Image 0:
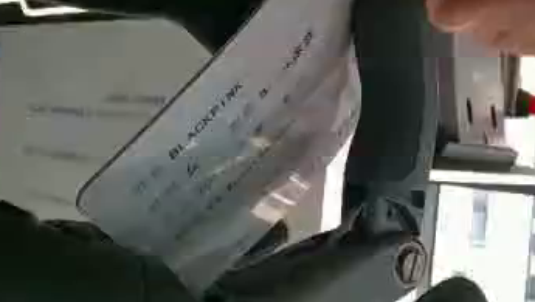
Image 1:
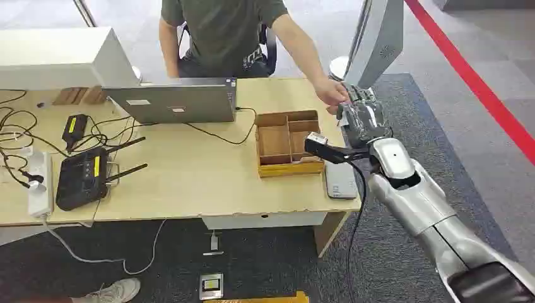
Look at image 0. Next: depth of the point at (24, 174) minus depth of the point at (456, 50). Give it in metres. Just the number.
2.73

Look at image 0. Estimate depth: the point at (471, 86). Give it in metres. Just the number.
1.20

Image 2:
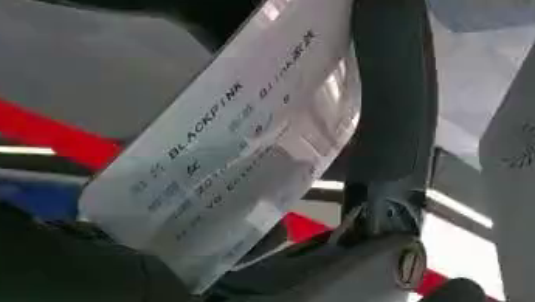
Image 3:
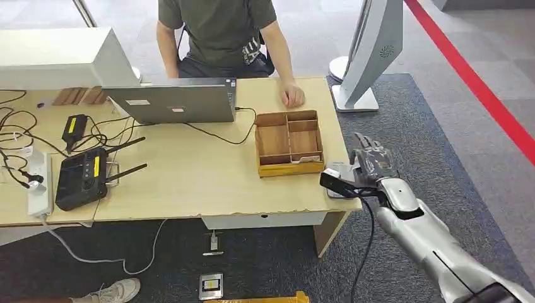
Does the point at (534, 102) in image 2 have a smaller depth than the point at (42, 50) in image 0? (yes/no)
Yes.

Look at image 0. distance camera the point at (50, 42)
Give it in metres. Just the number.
3.78

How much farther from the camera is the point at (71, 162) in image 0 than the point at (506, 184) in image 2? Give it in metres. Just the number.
2.46

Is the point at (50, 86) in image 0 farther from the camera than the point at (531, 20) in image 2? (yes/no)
Yes.

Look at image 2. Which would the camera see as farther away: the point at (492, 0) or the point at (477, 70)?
point at (477, 70)

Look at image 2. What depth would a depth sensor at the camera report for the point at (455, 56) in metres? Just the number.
2.07

